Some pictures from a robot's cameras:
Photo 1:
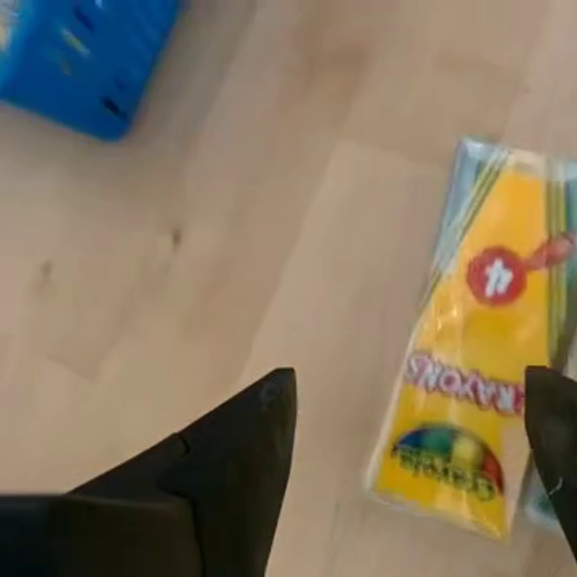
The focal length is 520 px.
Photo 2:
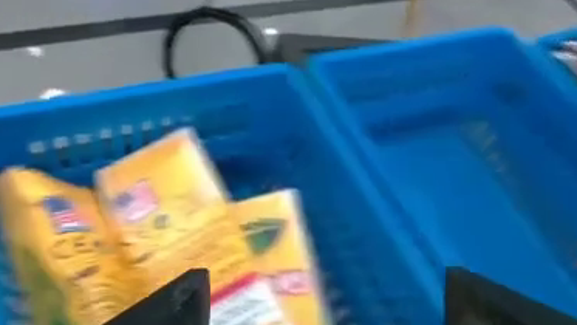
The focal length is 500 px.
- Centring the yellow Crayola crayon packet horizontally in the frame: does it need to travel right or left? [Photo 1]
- left
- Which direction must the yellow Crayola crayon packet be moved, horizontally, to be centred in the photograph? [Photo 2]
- right
